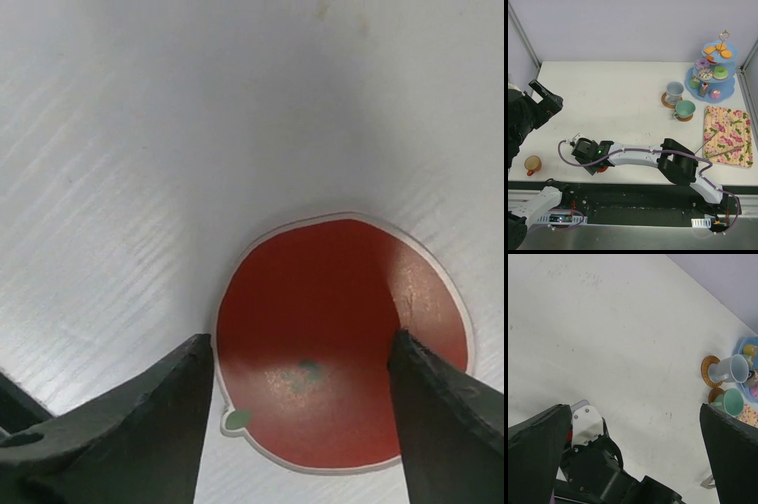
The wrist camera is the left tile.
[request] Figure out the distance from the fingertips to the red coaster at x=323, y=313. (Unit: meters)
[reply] 0.012
